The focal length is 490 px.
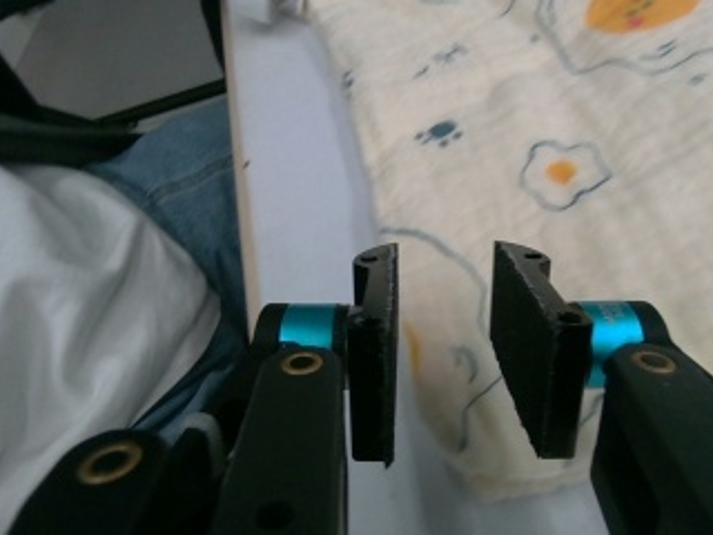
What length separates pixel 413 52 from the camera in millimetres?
217

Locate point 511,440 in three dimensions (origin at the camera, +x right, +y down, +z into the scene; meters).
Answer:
(0.037, 0.042, 0.114)

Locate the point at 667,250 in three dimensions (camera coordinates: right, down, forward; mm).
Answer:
(87, -5, 129)

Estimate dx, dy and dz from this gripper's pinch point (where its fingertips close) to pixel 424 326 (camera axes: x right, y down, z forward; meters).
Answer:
(0.002, 0.011, 0.027)

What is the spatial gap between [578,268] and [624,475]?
0.083 m

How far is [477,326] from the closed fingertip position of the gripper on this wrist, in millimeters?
29

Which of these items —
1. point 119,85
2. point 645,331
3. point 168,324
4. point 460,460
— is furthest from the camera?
point 119,85

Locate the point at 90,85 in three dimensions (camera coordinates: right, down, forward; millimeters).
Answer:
(-790, -543, 1506)

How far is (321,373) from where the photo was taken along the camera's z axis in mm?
66

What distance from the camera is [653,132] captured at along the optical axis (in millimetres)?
153

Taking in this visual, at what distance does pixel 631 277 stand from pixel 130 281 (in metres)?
0.245

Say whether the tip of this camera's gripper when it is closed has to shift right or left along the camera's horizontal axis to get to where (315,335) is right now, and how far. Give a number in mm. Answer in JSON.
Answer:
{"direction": "left", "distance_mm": 25}

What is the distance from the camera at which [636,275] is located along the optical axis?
0.128 metres

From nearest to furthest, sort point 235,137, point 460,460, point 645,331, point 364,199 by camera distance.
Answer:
point 645,331
point 460,460
point 364,199
point 235,137

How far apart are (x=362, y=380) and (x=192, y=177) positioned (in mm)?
298

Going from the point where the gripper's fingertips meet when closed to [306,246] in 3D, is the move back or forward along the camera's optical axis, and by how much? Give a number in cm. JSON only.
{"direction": "forward", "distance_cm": 5.9}

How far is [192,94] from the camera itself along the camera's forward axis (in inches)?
52.53

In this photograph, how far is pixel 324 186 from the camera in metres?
0.185

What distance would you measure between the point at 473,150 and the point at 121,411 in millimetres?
200

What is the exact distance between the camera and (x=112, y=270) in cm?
26.7

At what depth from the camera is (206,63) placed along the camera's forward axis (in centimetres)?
138.7

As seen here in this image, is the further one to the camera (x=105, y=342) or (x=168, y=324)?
(x=168, y=324)

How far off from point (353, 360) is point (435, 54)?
179 mm

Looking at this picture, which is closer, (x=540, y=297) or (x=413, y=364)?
(x=540, y=297)

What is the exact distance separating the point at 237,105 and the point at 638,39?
176 mm

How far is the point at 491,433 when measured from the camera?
11.6cm
